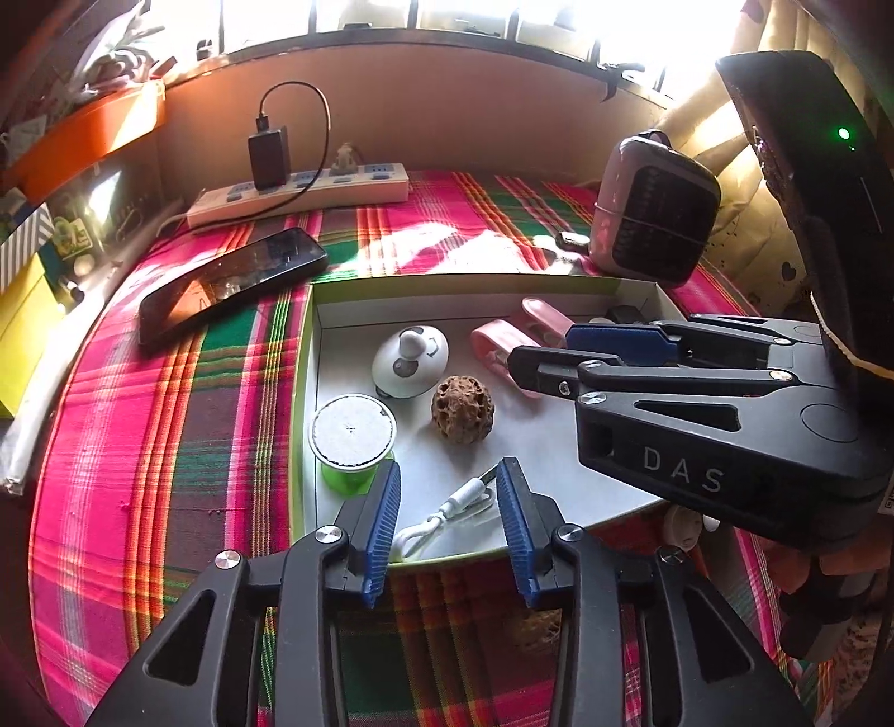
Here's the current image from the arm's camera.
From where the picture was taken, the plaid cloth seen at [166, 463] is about fourteen centimetres away.
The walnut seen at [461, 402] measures three centimetres across.
